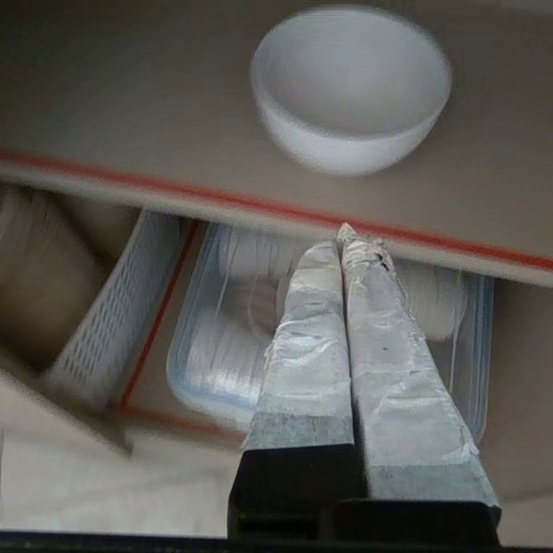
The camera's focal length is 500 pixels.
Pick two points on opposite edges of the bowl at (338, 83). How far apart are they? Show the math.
True span ≈ 12.0 cm
Endpoints: (259, 44), (429, 129)
Span in the image = √((429 - 259)² + (129 - 44)²) = 190 px
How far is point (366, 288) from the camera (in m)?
0.110
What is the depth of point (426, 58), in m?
0.322
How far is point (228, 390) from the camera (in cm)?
46.5
